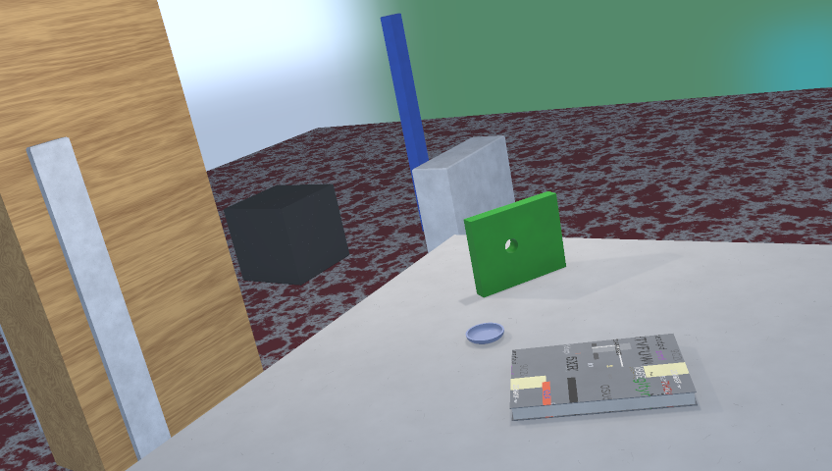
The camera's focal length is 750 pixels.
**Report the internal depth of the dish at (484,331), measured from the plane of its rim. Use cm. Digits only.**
0.8

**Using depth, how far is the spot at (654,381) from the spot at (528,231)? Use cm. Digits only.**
38.2

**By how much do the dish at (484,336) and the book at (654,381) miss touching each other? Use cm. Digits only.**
5.5

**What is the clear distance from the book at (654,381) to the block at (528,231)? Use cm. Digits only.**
20.8

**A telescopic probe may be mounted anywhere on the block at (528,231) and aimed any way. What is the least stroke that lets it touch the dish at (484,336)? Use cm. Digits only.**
10.6

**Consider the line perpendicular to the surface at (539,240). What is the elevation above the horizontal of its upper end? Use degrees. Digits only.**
0

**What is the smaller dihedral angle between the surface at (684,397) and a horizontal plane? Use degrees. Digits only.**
87

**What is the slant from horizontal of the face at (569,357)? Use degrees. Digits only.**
0

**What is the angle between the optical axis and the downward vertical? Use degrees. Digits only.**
72

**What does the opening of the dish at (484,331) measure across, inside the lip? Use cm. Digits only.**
4.7

